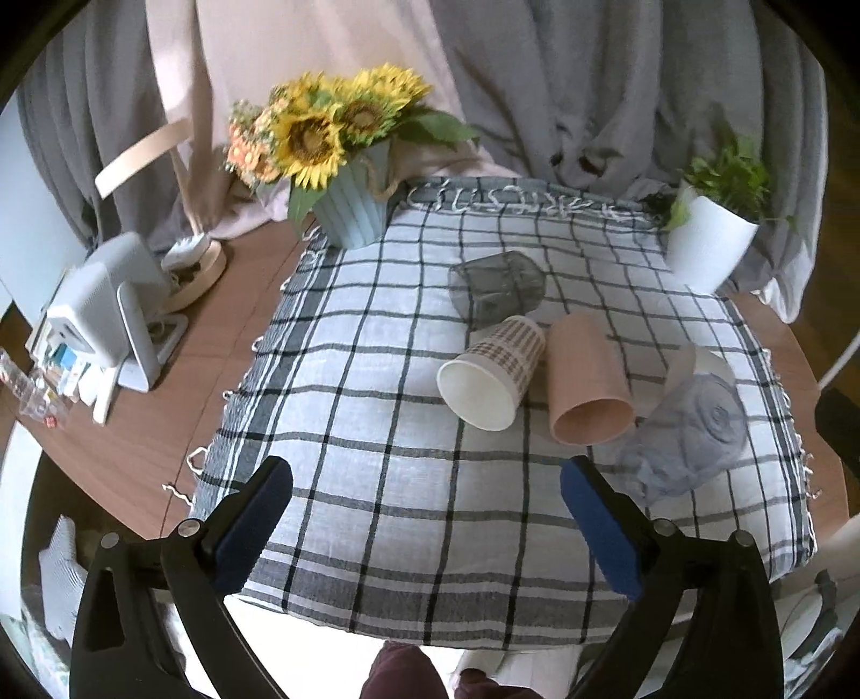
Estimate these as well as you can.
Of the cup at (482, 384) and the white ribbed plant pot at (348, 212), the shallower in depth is the cup.
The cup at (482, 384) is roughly 5.9 centimeters across.
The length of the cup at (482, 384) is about 10.3 centimeters.
